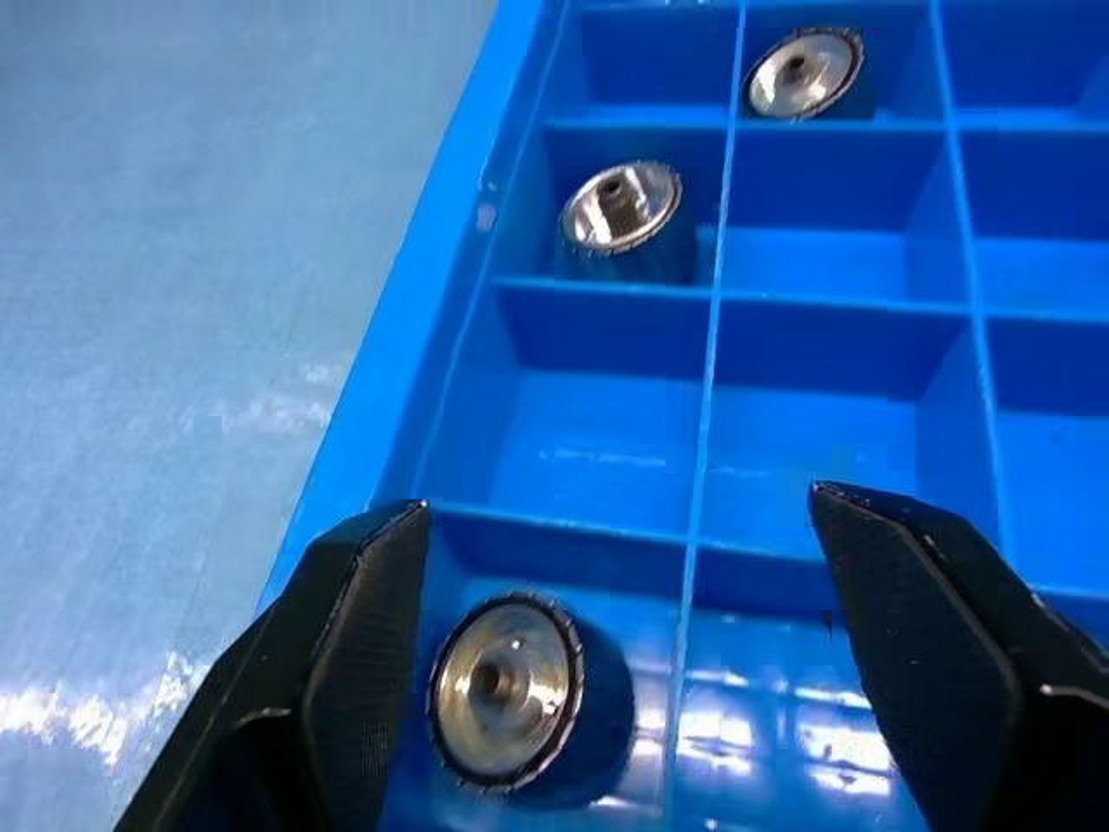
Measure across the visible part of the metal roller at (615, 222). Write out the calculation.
Physical size ≈ 3.5 cm
Edge pixels: (560, 222), (690, 222)
Apparent size = 690 - 560 = 130 px
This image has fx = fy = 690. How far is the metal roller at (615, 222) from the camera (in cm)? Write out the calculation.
Distance = focal length × physical size / apparent size = 690 × 3.5 / 130 = 18.6 cm
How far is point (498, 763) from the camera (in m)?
0.114
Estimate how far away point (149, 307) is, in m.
0.240
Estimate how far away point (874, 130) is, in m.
0.168
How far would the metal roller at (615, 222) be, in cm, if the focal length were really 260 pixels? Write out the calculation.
Distance = focal length × physical size / apparent size = 260 × 3.5 / 130 = 7.0 cm
